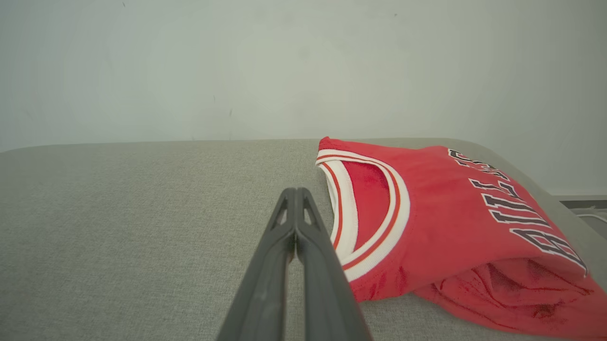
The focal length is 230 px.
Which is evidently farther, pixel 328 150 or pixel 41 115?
pixel 41 115

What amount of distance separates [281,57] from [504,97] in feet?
1.71

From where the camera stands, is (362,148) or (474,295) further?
(362,148)

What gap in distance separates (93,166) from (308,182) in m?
0.34

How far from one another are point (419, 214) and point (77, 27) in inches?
29.18

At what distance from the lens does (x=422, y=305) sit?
0.17 metres

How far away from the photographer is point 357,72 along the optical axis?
514mm

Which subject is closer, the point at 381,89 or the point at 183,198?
the point at 183,198

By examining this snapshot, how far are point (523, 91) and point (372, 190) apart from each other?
1.886 feet

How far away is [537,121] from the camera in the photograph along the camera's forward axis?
55.1cm

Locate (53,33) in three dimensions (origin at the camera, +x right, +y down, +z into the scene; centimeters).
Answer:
(-55.9, -30.5, 48.7)

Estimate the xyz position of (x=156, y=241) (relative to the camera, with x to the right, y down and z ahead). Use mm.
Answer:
(-139, 70, 220)

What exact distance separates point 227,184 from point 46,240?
0.615 ft

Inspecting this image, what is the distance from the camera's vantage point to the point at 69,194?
0.932 ft

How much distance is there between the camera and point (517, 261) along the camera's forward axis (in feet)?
0.52

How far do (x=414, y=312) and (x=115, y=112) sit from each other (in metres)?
0.74

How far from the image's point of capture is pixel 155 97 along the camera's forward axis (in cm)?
55.9

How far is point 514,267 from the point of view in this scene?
15.6cm

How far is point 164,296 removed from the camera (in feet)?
0.59

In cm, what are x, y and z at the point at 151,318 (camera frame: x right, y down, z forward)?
(-11.2, 11.2, 16.8)

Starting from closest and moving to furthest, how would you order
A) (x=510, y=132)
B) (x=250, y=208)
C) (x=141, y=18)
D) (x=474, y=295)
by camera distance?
1. (x=474, y=295)
2. (x=250, y=208)
3. (x=141, y=18)
4. (x=510, y=132)

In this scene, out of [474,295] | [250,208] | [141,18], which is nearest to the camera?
[474,295]

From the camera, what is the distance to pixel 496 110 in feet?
1.78
